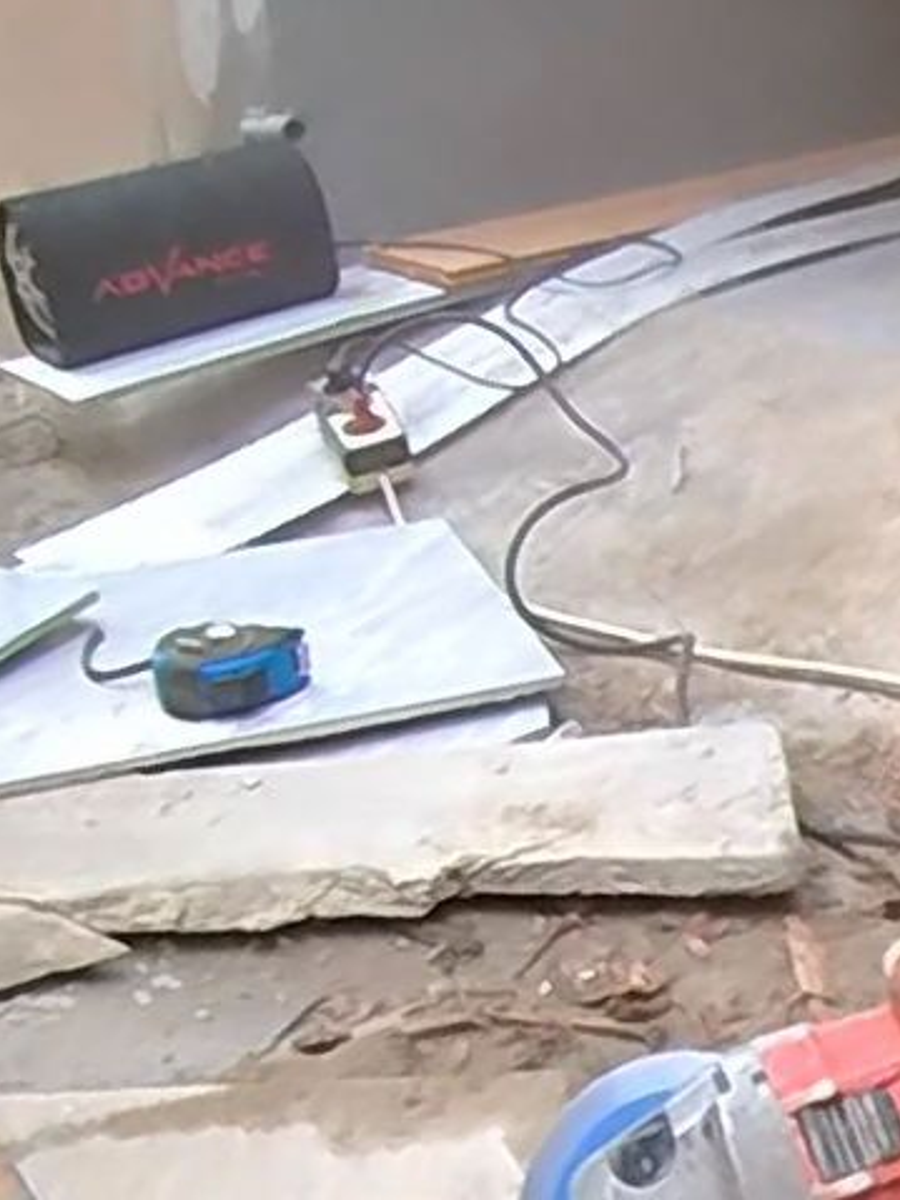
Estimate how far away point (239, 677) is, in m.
0.91
